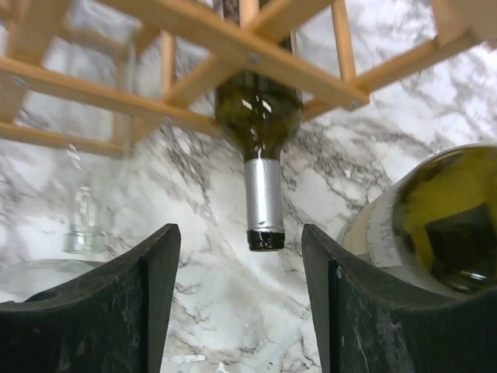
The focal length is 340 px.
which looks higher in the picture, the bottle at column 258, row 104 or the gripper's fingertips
the bottle at column 258, row 104
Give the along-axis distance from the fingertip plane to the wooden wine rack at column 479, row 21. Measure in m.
0.108
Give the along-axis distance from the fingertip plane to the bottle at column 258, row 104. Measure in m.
0.136
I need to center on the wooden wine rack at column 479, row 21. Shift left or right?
right
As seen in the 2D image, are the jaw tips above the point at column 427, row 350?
yes
